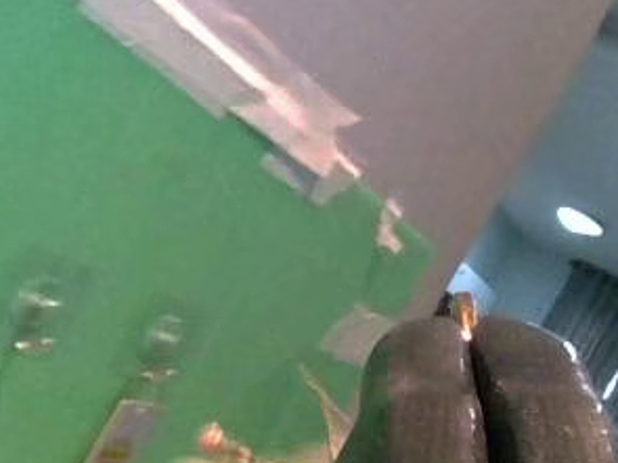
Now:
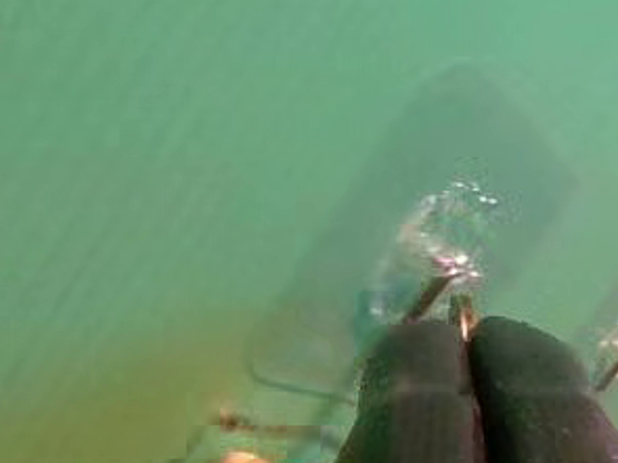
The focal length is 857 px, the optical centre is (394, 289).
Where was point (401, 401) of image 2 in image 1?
on the gripper
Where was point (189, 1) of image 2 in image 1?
out of view
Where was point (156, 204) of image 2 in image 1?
out of view
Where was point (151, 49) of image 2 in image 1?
out of view
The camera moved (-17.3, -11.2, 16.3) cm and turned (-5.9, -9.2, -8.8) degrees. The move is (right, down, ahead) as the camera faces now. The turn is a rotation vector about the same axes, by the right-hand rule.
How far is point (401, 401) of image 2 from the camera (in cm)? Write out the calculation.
Same point in image 1: it moves with the camera, so can't triangulate
Estimated depth ≈ 7.3 cm
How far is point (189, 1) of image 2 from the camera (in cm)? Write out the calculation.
Same point in image 1: out of view, so can't triangulate
Estimated depth ≈ 9.6 cm
